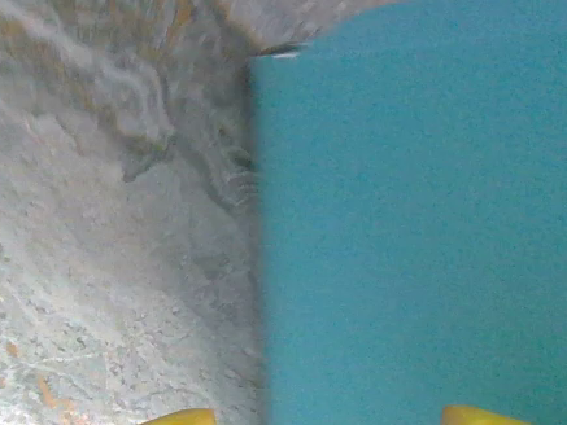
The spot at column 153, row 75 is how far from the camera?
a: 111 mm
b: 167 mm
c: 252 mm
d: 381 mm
b: 167 mm

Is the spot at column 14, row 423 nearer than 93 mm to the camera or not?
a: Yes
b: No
b: No

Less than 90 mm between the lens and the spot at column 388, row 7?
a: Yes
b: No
b: No

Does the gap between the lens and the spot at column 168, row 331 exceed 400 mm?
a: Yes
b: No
b: No

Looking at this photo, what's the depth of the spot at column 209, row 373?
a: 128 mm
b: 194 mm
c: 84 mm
b: 194 mm

